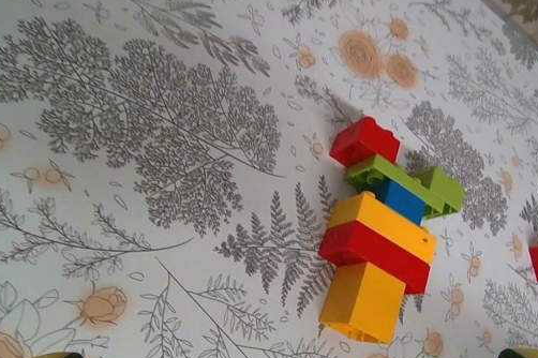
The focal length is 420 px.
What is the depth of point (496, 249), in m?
0.350
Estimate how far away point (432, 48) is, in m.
0.360
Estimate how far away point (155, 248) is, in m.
0.218
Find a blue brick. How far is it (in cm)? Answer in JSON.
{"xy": [389, 191], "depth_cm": 26.2}
